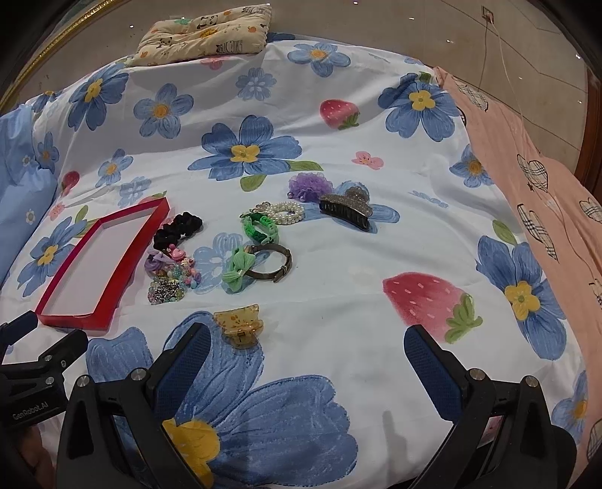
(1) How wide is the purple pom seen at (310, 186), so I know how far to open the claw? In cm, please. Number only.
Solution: 7.8
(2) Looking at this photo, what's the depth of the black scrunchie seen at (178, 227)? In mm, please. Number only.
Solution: 313
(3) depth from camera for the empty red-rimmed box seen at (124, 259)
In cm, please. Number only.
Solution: 25.2
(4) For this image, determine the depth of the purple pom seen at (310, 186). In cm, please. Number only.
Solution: 38.4
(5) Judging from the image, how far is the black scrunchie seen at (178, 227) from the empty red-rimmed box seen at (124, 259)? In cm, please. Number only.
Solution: 9.8
